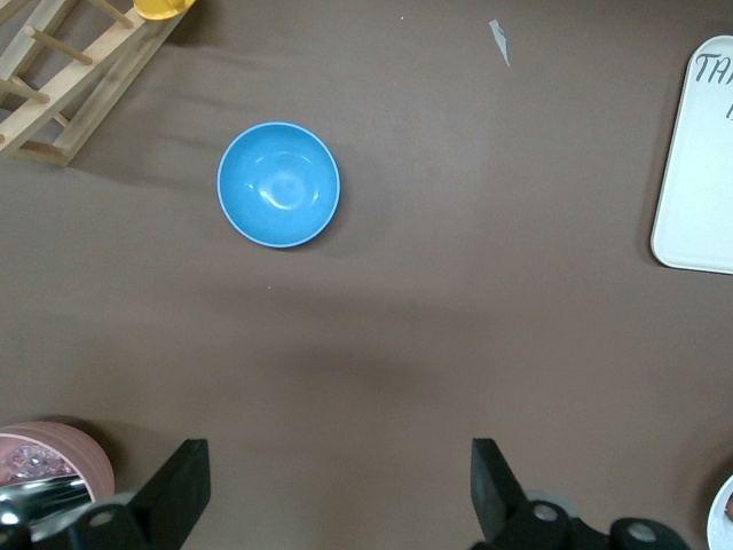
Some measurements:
Input: Determine the left-right offset of the blue bowl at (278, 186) from the fingertips.
[A] 98 mm right [B] 98 mm left
Output: B
Input: 200 mm forward along the gripper axis — would that still leave it short of the blue bowl?
[A] Yes [B] No
Output: A
